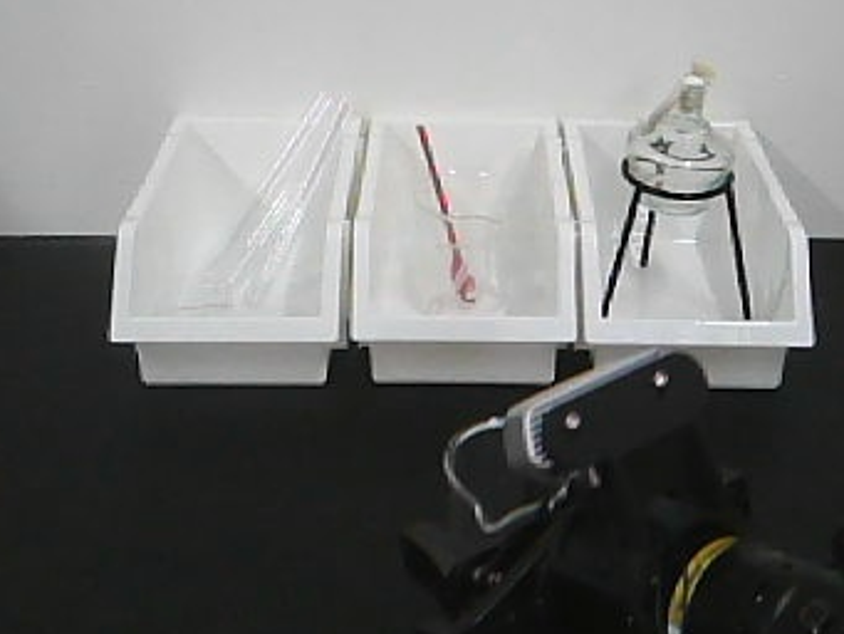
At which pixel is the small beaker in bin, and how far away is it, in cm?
(436, 288), 96.9 cm
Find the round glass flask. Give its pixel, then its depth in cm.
(674, 152), 89.8 cm
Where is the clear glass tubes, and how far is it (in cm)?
(285, 209), 100.3 cm
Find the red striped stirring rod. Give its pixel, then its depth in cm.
(466, 283), 96.0 cm
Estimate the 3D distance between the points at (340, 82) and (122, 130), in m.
0.186
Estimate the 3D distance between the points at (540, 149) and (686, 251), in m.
0.155
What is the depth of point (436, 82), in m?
0.999
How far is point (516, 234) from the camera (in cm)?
102.7
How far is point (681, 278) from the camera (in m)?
0.992
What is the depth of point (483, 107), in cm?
100.8
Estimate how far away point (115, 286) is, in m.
0.831
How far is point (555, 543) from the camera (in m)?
0.475
